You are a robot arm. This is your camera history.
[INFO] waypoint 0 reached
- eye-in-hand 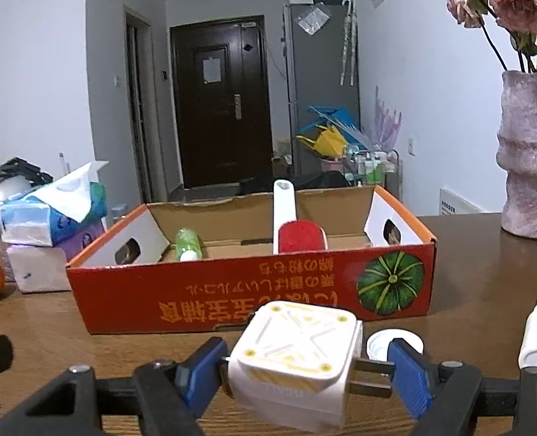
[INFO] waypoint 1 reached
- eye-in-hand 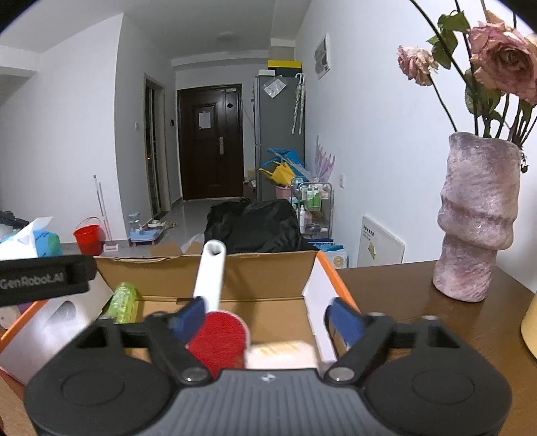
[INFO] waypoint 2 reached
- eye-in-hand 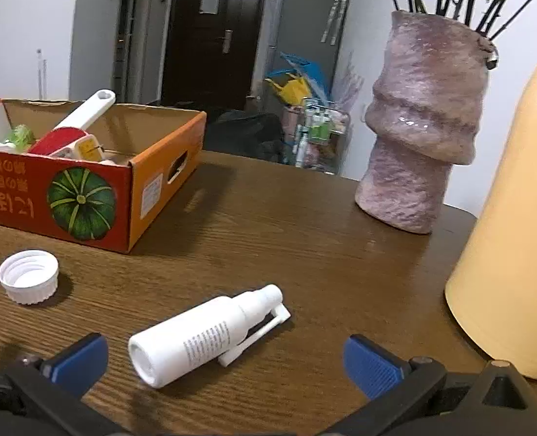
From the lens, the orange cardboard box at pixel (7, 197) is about 0.23 m away.
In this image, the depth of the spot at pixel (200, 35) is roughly 4.12 m.
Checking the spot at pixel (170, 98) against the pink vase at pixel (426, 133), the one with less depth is the pink vase at pixel (426, 133).
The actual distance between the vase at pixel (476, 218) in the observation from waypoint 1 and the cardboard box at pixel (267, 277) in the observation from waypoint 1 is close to 0.29 m.
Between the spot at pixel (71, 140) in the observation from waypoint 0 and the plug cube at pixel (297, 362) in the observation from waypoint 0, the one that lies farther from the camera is the spot at pixel (71, 140) in the observation from waypoint 0.
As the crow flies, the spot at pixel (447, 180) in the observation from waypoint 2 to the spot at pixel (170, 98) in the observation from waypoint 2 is 4.59 m.
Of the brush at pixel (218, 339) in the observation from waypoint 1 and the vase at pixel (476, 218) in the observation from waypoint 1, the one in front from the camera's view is the brush.
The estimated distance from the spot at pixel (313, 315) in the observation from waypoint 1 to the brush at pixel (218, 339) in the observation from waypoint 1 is 0.13 m.
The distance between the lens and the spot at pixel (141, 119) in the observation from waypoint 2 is 0.43 m.
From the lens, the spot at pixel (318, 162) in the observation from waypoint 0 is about 2.89 m away.
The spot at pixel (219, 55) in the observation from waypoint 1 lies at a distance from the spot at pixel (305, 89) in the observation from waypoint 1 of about 2.19 m.
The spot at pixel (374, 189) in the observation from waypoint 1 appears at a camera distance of 1.15 m.
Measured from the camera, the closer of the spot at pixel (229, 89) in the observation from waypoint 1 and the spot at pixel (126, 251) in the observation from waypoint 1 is the spot at pixel (126, 251) in the observation from waypoint 1.
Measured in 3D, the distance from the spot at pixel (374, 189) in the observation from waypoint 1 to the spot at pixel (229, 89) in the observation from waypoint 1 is 3.76 m.
